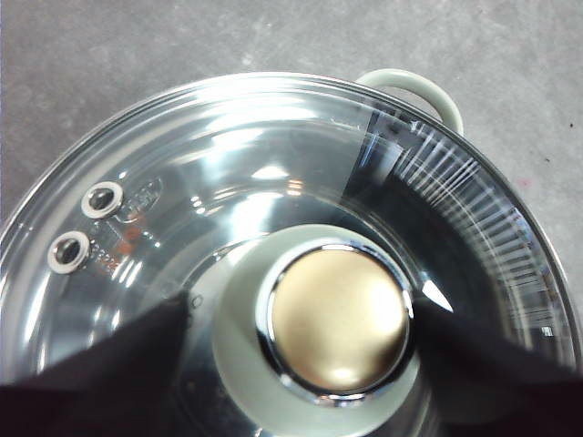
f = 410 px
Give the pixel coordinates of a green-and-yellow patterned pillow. green-and-yellow patterned pillow not found
